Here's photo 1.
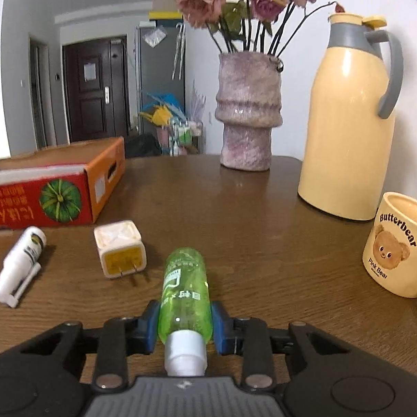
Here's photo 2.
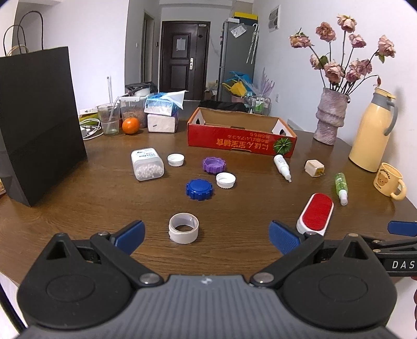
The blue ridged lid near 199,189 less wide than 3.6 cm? no
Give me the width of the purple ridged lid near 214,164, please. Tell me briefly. I'd say 5.6 cm.
